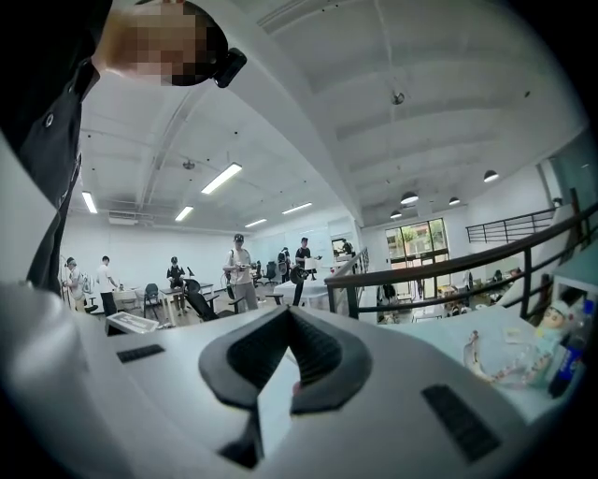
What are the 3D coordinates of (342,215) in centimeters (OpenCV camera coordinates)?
(179.9, -88.7, 509.6)

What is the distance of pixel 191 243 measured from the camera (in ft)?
16.054

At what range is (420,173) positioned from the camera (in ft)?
12.946

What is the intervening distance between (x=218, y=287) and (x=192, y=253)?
69.77 inches

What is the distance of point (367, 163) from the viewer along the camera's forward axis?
3615 millimetres

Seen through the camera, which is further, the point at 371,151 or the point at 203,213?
the point at 203,213

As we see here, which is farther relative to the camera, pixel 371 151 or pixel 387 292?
pixel 387 292

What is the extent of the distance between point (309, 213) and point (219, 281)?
4.740m

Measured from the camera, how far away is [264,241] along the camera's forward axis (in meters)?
6.287

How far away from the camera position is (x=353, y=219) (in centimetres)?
493.4

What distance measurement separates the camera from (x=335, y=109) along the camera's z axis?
1.962 meters

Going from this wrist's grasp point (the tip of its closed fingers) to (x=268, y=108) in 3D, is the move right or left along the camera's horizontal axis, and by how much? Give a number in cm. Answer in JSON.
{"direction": "left", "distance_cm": 15.7}

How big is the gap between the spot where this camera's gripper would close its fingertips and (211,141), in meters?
3.318

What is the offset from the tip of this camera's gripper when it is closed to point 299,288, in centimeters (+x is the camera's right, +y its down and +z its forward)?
(5.6, 40.2, 116.7)

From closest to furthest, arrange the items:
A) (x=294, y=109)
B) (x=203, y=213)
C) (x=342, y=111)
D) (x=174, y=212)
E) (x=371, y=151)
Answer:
(x=294, y=109), (x=342, y=111), (x=371, y=151), (x=174, y=212), (x=203, y=213)

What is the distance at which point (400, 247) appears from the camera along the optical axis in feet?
17.868

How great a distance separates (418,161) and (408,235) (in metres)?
3.219

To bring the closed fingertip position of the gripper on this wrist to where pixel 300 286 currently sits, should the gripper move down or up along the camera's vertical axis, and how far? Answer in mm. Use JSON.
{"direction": "down", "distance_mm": 385}

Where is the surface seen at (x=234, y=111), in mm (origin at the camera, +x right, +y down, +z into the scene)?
(-976, -2078, 1748)

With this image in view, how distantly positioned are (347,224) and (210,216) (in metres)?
5.476

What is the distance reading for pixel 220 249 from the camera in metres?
5.810

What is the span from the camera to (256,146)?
2691 mm

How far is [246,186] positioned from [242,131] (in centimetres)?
217.3

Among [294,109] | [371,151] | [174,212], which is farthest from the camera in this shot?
[174,212]

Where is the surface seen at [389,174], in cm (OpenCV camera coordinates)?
(332.3, -227.2, 417.9)

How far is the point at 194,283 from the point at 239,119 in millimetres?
2616

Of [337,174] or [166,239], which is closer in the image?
[337,174]
